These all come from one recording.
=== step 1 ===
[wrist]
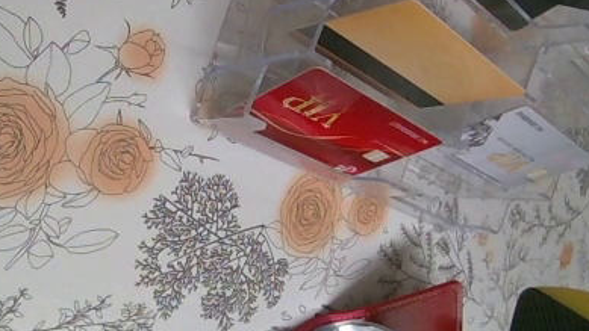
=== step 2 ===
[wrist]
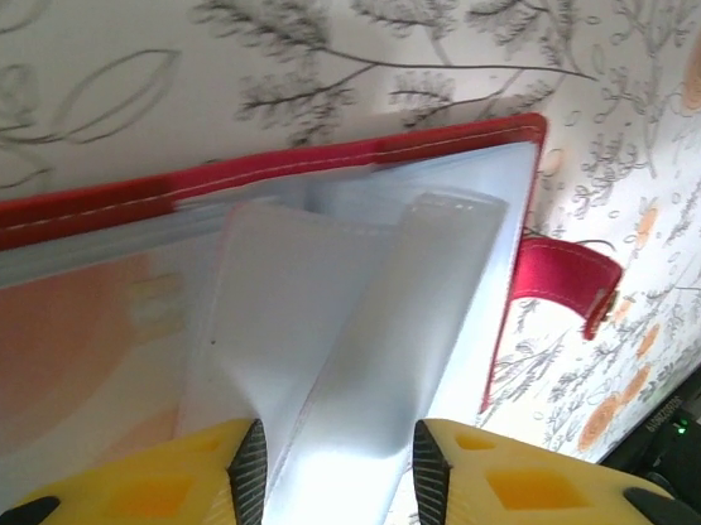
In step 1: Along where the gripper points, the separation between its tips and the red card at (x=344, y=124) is 14 cm.
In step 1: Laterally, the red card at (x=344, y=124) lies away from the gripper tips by 5 cm to the right.
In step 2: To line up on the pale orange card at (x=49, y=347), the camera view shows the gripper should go up.
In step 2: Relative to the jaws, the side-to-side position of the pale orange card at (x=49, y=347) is 5 cm to the left.
